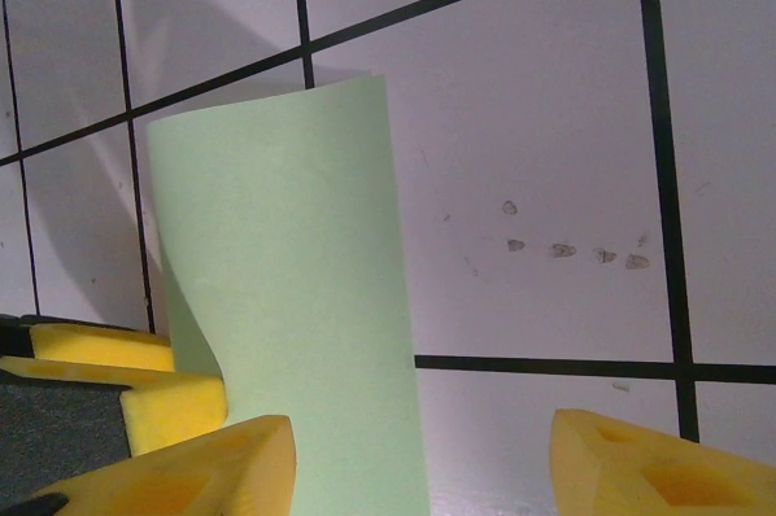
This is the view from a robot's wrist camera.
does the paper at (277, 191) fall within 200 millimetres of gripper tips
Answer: Yes
